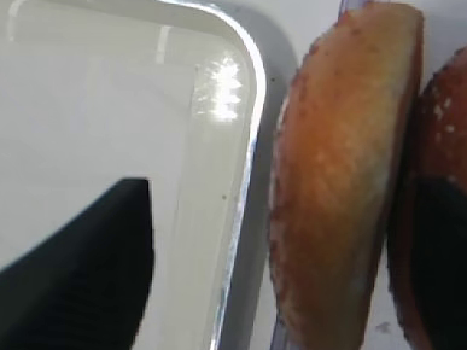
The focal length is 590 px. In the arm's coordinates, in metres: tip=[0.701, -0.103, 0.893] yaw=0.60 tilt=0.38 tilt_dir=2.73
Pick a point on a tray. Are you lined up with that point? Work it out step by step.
Tray: pixel (47, 86)
Going straight down, the gripper lands at: (281, 215)
Offset right in the image ≈ -0.114 m
Offset up in the image ≈ 0.021 m
Image right, in the arm's axes = (cos(yaw), sin(yaw)) = (cos(0.60), sin(0.60)) = (0.825, 0.565)
Image up, in the arm's axes = (-sin(yaw), cos(yaw)) = (-0.565, 0.825)
Move = offset right × image right + offset up × image up = -0.114 × (0.825, 0.565) + 0.021 × (-0.565, 0.825) = (-0.106, -0.047) m
Target = tip + move = (0.701, -0.103) + (-0.106, -0.047) = (0.595, -0.150) m
Distance to move = √((-0.106)² + (-0.047)²) = 0.116 m
Lined up (within 0.02 m)? 0.116 ≥ 0.02, so no
